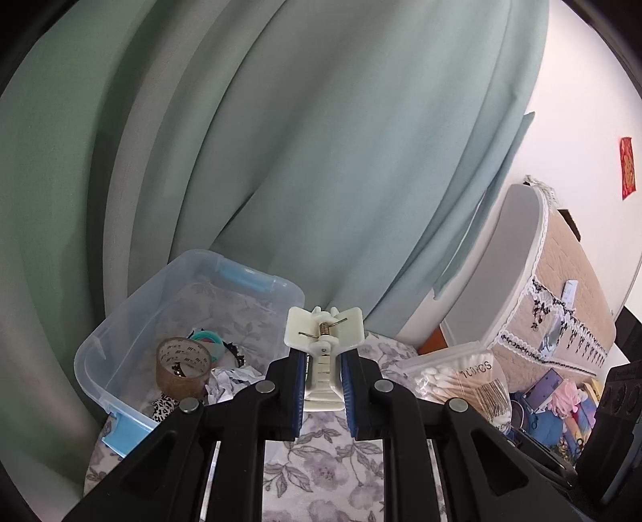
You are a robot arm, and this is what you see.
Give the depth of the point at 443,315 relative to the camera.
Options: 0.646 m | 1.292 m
0.646 m
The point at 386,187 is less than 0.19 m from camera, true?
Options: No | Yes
No
